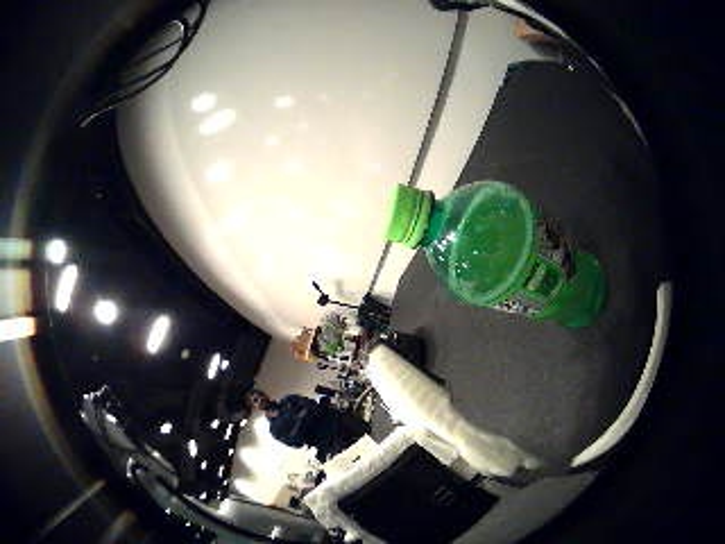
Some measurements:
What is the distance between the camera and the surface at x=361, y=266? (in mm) Roughly 1094mm.
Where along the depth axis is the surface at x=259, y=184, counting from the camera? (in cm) It's about 76.3cm away.
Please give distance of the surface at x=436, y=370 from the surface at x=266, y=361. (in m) I get 7.501m.
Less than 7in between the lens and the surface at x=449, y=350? no
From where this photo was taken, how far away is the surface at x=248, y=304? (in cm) That's 290.4cm.
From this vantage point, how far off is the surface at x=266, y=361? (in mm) Around 5732mm.
